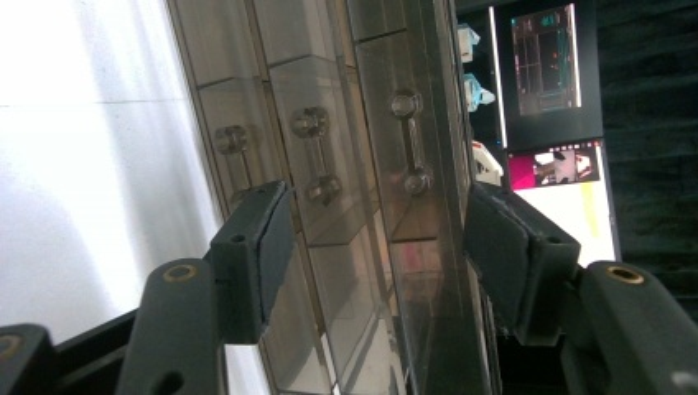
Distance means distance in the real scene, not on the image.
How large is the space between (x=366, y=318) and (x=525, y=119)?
1522mm

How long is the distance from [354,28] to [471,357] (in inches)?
4.94

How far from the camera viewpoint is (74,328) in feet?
0.32

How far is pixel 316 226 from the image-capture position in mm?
139

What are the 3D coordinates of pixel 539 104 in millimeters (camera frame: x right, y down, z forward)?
(760, -369, 1417)

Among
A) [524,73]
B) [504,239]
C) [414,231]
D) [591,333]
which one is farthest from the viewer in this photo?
[524,73]

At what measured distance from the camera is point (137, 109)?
0.404 feet

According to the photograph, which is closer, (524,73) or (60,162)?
(60,162)

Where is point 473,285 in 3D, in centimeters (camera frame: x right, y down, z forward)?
(4.0, 2.8, 11.4)

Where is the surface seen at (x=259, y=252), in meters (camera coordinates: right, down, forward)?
(-0.018, 0.011, 0.073)

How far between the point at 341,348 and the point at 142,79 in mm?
130

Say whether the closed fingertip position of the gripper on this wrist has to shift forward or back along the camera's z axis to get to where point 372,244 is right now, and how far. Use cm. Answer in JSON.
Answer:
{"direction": "forward", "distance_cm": 2.4}

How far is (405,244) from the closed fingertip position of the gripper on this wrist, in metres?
0.03

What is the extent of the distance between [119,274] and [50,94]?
0.06 m

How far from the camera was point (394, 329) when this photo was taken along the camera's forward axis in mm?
143

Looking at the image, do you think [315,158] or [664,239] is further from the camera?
[664,239]

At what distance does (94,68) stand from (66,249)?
2.21 inches

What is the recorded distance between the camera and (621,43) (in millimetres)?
1584

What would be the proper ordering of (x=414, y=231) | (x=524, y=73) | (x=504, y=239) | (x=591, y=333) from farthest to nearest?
(x=524, y=73)
(x=414, y=231)
(x=504, y=239)
(x=591, y=333)

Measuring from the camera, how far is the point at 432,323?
0.14 m

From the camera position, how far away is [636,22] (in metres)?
1.55

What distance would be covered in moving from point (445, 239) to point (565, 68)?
5.179 ft

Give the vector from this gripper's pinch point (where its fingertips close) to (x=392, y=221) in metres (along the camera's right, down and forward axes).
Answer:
(0.007, 0.002, 0.019)

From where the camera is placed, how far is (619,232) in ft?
5.70

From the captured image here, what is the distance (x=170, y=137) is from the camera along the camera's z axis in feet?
0.44

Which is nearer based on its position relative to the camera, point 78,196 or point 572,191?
point 78,196

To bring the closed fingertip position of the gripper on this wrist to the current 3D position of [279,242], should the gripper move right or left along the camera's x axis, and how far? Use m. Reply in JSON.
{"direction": "left", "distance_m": 0.026}
